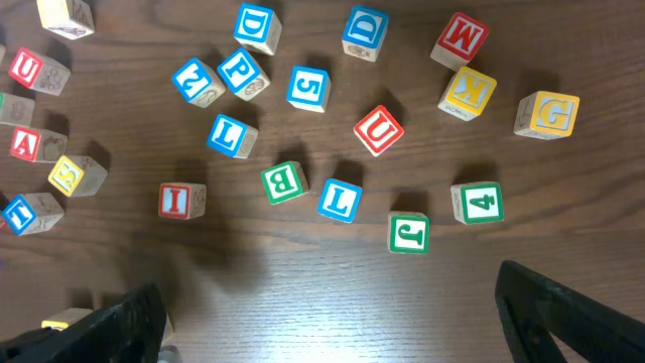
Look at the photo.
With the camera looking straight north, which compass direction, east or west, leads from the white picture cube @ (258, 26) toward the yellow-faced cube @ (471, 87)?
east

If you flipped this picture across its vertical axis, on which side of the red-faced cube @ (377, 130) would the white picture cube @ (258, 26) be: left or right?
right

